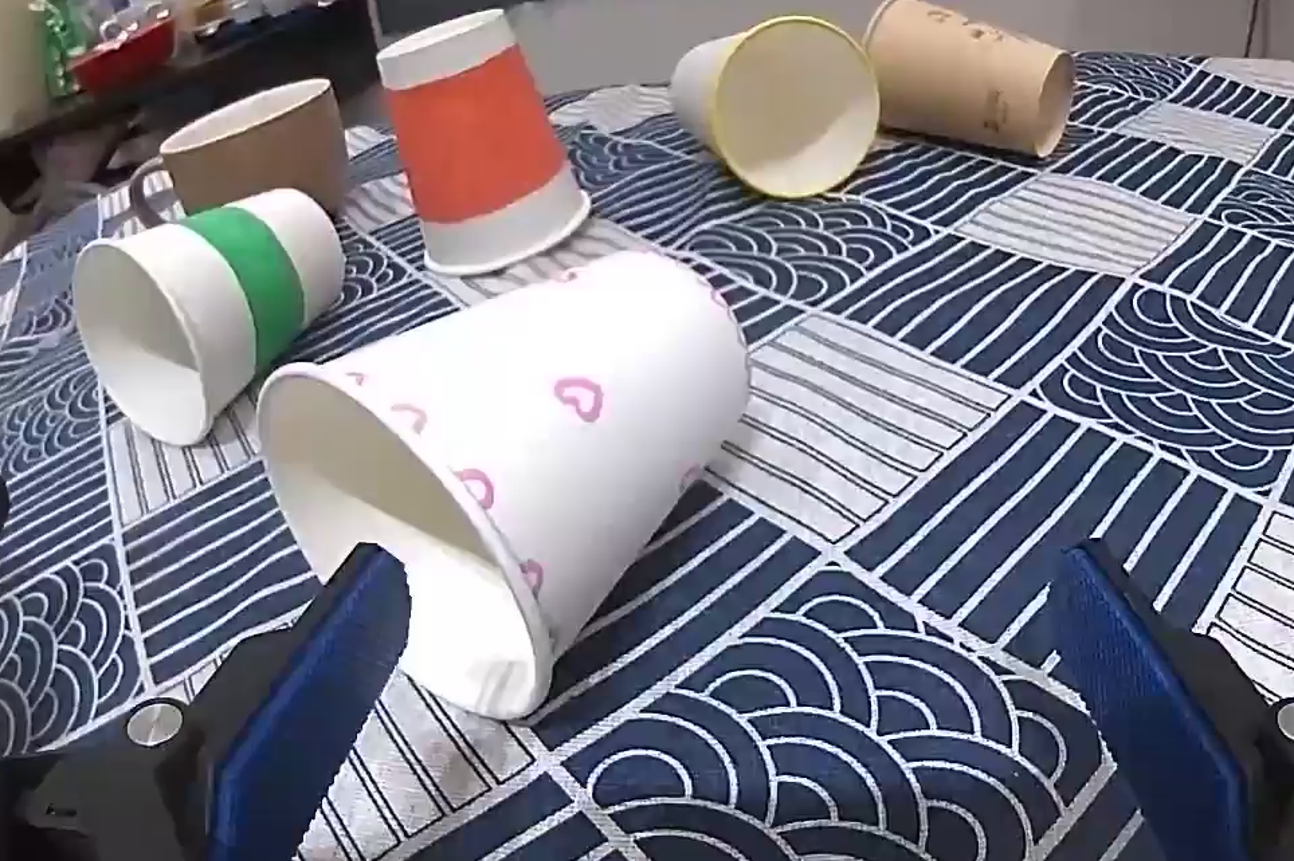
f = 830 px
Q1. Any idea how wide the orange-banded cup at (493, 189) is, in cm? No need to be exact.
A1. 6

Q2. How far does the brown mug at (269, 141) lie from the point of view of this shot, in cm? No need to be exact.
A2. 35

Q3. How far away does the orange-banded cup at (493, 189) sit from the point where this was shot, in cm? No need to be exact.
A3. 30

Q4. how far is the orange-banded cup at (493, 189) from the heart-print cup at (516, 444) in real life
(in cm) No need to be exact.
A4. 19

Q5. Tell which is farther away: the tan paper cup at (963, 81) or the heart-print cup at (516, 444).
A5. tan paper cup

